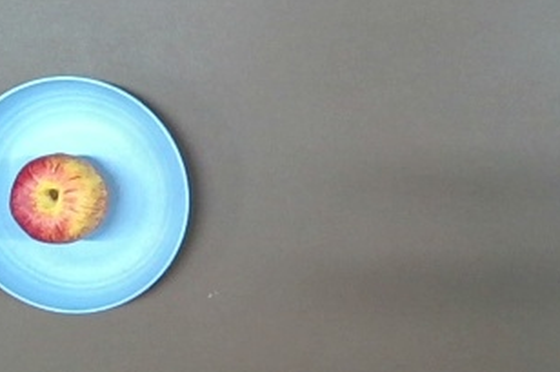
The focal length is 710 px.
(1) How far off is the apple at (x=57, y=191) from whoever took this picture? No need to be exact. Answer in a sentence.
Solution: The apple at (x=57, y=191) sits about 0.55 metres away.
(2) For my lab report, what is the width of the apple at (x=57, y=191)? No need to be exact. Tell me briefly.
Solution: roughly 0.07 metres
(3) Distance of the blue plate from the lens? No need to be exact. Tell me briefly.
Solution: 0.59 metres from the camera.
